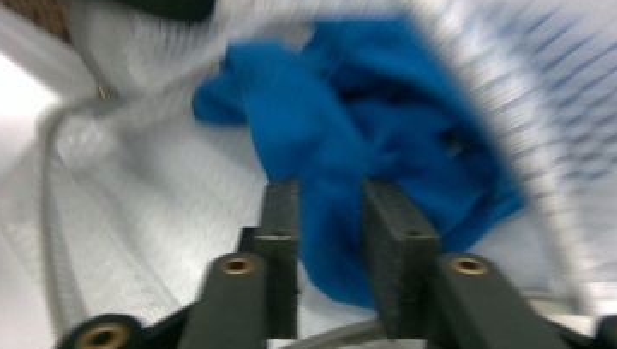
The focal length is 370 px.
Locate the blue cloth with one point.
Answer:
(364, 132)

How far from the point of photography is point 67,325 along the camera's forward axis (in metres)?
0.129

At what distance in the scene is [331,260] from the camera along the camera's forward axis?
0.356ft

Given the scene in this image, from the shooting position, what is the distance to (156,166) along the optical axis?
17.3 cm

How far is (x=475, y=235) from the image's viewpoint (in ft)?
0.395

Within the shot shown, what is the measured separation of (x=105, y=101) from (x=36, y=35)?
0.341 ft

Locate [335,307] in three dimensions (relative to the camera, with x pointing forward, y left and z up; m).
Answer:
(0.119, -0.008, -0.043)

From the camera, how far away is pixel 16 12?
0.256m

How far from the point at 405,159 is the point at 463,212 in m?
0.023

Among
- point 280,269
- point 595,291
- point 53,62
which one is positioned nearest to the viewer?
point 280,269

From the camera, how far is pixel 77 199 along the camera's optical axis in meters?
0.164

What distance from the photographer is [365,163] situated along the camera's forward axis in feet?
0.379

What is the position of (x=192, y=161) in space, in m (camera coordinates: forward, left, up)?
(0.175, 0.055, 0.006)

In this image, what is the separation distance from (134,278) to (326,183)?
0.275ft

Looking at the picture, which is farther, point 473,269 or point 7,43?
point 7,43

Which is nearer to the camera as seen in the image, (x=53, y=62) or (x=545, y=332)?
(x=545, y=332)

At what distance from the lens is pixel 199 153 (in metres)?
0.178

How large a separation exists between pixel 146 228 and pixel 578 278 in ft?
0.490
